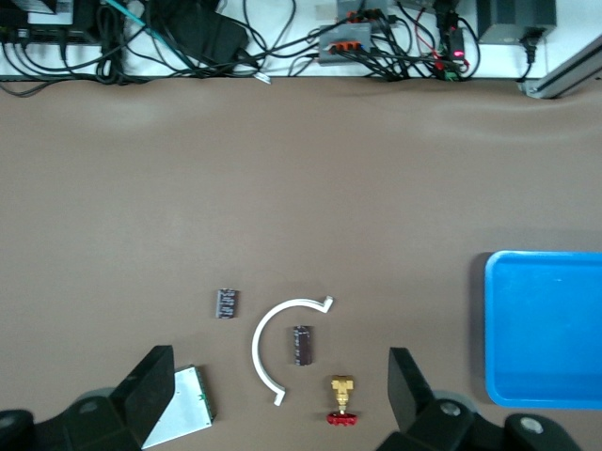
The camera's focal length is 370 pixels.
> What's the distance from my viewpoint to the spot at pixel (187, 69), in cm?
roughly 66.1 cm
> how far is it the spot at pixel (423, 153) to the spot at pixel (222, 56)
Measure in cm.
roughly 40.5 cm
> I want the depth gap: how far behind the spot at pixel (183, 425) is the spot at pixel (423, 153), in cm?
roughly 8.7 cm
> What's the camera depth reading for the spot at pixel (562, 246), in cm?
roughly 66.1 cm
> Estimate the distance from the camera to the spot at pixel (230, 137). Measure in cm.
roughly 66.1 cm
